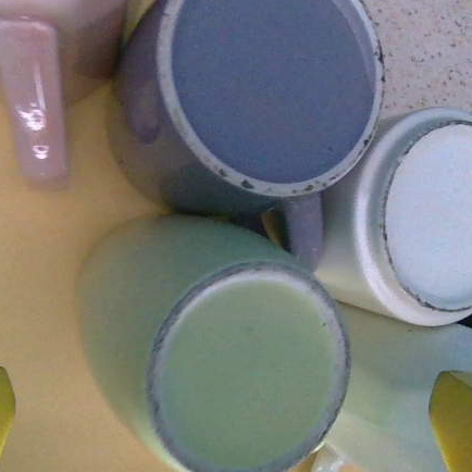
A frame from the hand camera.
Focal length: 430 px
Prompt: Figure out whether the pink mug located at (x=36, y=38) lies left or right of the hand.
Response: left

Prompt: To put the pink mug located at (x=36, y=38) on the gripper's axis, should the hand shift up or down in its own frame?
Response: up

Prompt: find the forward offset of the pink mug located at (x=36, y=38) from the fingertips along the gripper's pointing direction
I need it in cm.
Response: 4.7 cm

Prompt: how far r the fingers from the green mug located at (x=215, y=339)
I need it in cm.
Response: 1.3 cm

